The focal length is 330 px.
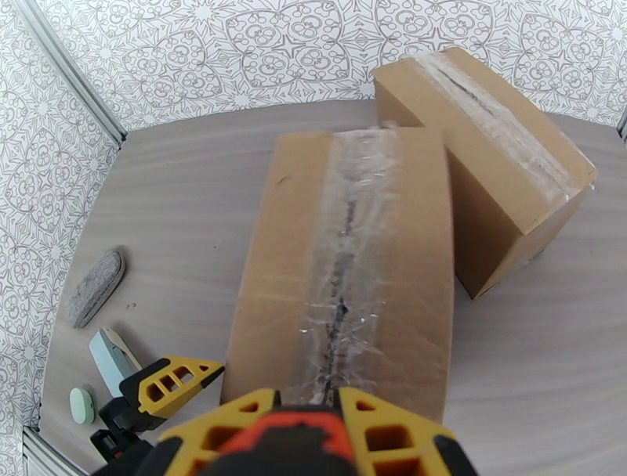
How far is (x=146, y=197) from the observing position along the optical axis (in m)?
0.530

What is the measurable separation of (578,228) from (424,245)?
34.6 cm

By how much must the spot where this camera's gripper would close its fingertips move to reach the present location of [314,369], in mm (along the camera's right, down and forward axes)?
(1, 25, 88)

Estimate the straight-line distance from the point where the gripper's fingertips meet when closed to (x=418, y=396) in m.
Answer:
0.091

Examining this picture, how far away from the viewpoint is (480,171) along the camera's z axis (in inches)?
9.13

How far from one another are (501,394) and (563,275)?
0.570 ft

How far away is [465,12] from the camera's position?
1.169ft

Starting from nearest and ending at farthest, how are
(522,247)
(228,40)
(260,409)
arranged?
1. (260,409)
2. (522,247)
3. (228,40)

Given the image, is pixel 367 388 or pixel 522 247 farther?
pixel 522 247

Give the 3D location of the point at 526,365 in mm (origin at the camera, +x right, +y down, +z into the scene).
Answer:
(246, 143, 286)

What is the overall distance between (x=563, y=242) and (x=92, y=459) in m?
0.759

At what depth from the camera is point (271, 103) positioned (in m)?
0.598

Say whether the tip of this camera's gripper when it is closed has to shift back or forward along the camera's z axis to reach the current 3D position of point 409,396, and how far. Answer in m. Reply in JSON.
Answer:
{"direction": "forward", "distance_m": 0.065}

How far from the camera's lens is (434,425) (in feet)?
0.208

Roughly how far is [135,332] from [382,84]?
450 millimetres

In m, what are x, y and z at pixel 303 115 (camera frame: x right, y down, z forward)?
(-0.010, -0.213, 0.538)

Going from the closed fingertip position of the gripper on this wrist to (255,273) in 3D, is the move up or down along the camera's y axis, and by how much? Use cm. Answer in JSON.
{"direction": "up", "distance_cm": 2.7}

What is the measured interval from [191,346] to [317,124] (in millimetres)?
390

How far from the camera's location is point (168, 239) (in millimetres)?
475

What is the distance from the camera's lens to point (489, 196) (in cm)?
22.3

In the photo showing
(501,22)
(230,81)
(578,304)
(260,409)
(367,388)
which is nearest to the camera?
(260,409)

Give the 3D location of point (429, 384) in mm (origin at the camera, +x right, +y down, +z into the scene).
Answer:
(64, 78, 155)

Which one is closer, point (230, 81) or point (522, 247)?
point (522, 247)

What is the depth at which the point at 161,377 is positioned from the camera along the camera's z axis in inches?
6.53

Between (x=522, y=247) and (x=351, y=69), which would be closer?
(x=522, y=247)

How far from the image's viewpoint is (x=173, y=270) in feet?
1.462

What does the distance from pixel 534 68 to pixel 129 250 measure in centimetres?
76.5
